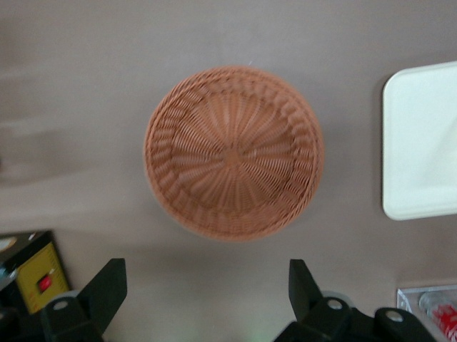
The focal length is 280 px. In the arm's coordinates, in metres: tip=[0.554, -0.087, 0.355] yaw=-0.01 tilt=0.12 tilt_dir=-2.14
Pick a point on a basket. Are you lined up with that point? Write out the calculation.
Basket: at (233, 152)
Going straight down, the gripper lands at: (234, 154)
Offset right in the picture ≈ -0.002 m
Offset up in the picture ≈ 0.002 m
Picture right, in the arm's axes = (cos(yaw), sin(yaw)) = (cos(-0.01), sin(-0.01)) = (1.000, -0.010)
Picture up, in the arm's axes = (-sin(yaw), cos(yaw)) = (0.010, 1.000)
Move = offset right × picture right + offset up × picture up = -0.002 × (1.000, -0.010) + 0.002 × (0.010, 1.000) = (-0.002, 0.002) m
New position = tip + move = (0.554, -0.087) + (-0.002, 0.002) = (0.552, -0.085) m
Distance to move = √((-0.002)² + 0.002²) = 0.003 m
Lined up (within 0.02 m)? 0.003 < 0.02, so yes
